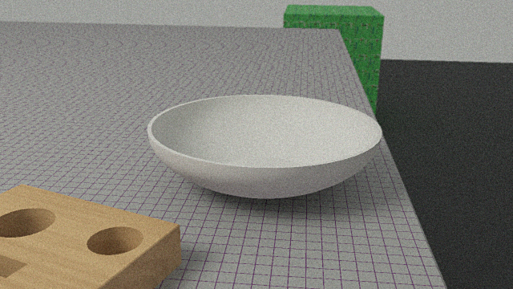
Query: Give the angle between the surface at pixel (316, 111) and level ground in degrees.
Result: 67°.
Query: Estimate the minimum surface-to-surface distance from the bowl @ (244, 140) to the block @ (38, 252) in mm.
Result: 41 millimeters.
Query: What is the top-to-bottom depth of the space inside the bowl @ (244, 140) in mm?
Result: 39 millimeters.
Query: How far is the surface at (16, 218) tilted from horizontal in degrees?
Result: 90°.
